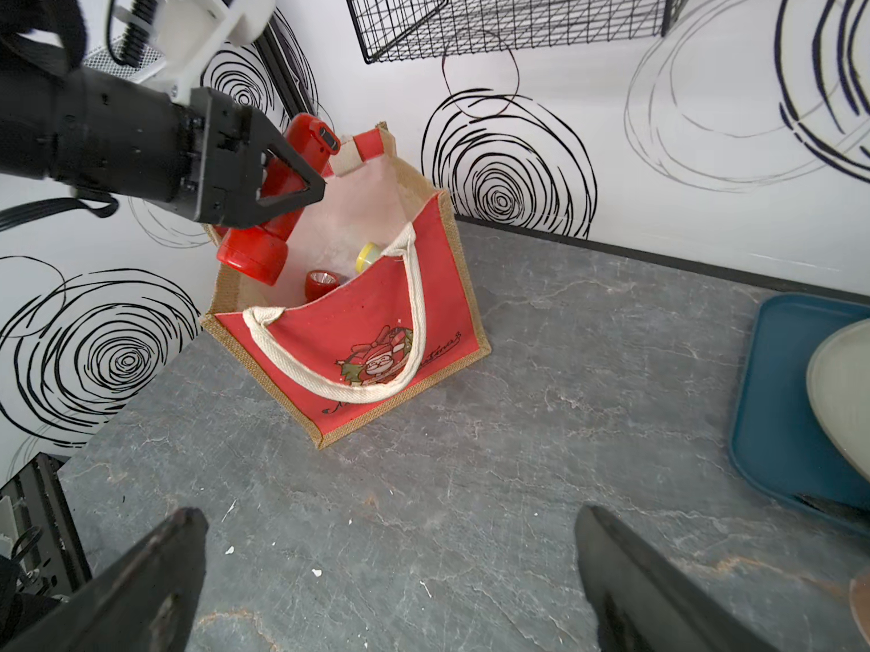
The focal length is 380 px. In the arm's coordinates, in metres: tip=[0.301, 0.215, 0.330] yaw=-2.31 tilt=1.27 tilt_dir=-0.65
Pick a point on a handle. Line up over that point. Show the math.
Handle: pixel (329, 389)
Where the gripper would land: below the picture
Gap right in the picture ≈ -0.110 m
Gap up in the picture ≈ 0.171 m
Picture right, in the arm's axes = (cos(yaw), sin(yaw)) = (cos(-2.31), sin(-2.31)) = (-0.674, -0.739)
Picture up, in the arm's axes = (-sin(yaw), cos(yaw)) = (0.739, -0.674)
Move = gap right * picture right + gap up * picture up = -0.110 * (-0.674, -0.739) + 0.171 * (0.739, -0.674) = (0.201, -0.034) m
Goal = tip + move = (0.301, 0.215) + (0.201, -0.034) = (0.502, 0.181) m
Length of the move = sqrt(0.201^2 + (-0.034)^2) = 0.204 m
Lined up before moving (within 0.02 m)? 0.204 >= 0.02, so no
